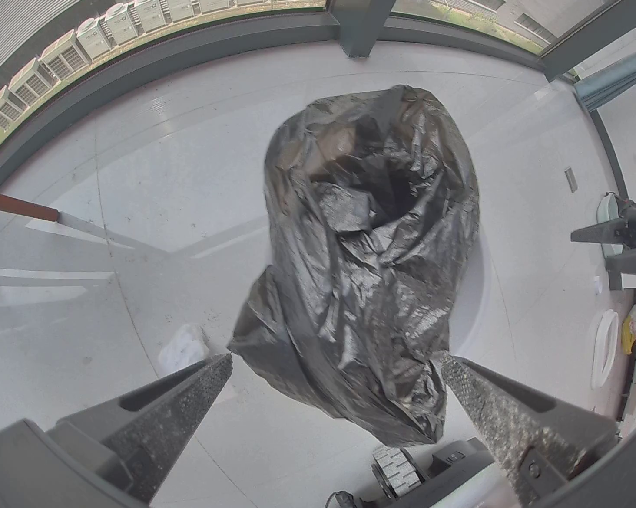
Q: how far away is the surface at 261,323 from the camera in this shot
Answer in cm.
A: 13.4 cm
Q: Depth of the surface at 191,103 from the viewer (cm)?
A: 38.9 cm
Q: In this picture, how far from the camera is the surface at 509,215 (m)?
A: 0.520 m
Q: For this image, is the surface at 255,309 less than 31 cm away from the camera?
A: yep
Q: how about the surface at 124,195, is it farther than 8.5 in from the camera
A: yep
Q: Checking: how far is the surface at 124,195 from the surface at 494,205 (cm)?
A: 87.5 cm
